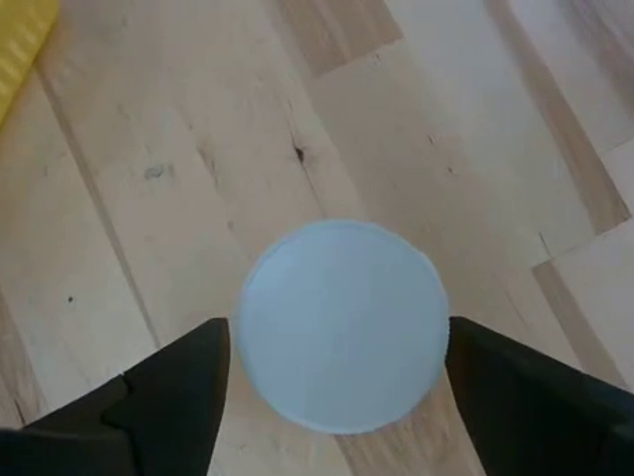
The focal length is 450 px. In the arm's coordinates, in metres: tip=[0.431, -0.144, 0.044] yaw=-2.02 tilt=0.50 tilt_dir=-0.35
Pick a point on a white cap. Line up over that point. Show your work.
White cap: pixel (341, 326)
Where the gripper would land: (344, 333)
Offset right in the picture ~ -0.002 m
Offset up in the picture ~ 0.001 m
Picture right, in the arm's axes = (cos(yaw), sin(yaw)) = (cos(-2.02), sin(-2.02)) = (-0.434, -0.901)
Picture up, in the arm's axes = (-sin(yaw), cos(yaw)) = (0.901, -0.434)
Move = offset right * picture right + offset up * picture up = -0.002 * (-0.434, -0.901) + 0.001 * (0.901, -0.434) = (0.002, 0.001) m
Target = tip + move = (0.431, -0.144) + (0.002, 0.001) = (0.433, -0.143) m
Distance to move = sqrt(0.002**2 + 0.001**2) = 0.002 m
Lined up before moving (within 0.02 m)? 0.002 < 0.02, so yes
